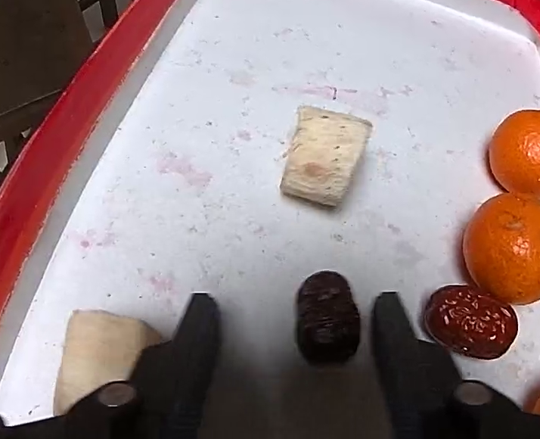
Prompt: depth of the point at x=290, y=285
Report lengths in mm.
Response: approx. 144 millimeters

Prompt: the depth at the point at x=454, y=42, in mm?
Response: approx. 217 millimeters

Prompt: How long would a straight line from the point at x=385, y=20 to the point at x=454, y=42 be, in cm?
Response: approx. 3.9 centimeters

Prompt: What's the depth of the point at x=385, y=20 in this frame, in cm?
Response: approx. 21.7 centimeters

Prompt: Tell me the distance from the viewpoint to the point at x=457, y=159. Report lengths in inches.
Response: approx. 6.9 inches

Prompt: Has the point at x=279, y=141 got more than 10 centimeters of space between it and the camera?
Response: yep

